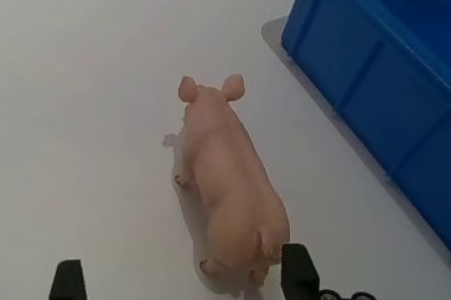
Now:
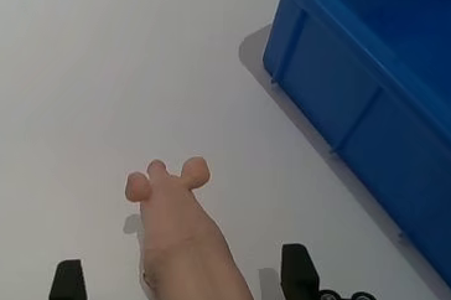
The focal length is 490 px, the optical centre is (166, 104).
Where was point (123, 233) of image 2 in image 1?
[161, 147]
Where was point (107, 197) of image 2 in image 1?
[149, 120]
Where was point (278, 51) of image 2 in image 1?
[296, 27]
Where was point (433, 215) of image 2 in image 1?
[413, 151]
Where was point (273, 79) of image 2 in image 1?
[289, 53]
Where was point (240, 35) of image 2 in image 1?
[264, 20]
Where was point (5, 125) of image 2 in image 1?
[69, 58]
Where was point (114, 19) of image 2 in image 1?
out of view
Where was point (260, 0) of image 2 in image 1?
out of view
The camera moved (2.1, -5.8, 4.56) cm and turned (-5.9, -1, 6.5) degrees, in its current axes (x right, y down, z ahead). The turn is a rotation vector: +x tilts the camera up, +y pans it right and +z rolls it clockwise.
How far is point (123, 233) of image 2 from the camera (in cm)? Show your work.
In image 1: (161, 147)
Lens distortion: small
With the camera's turn undone = (161, 147) rotated by (5.9, 1, -6.5) degrees = (172, 96)
Parallax in y = 96 - 233 = -137 px
Pixels from centre = 96 - 104 = -8 px
Depth = (focal length × move down - pixels from centre × move ahead) / parallax = (490 × (-5.8) - (-8) × 4.56) / (-137) = (-2842 - (-36.48)) / (-137) = -2805.52 / (-137) = 20.5 cm
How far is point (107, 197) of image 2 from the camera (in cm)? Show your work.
In image 1: (149, 120)
Lens distortion: small
With the camera's turn undone = (149, 120) rotated by (5.9, 1, -6.5) degrees = (157, 71)
Parallax in y = 71 - 197 = -126 px
Pixels from centre = 71 - 104 = -33 px
Depth = (focal length × move down - pixels from centre × move ahead) / parallax = (490 × (-5.8) - (-33) × 4.56) / (-126) = (-2842 - (-150.48)) / (-126) = -2691.52 / (-126) = 21.4 cm
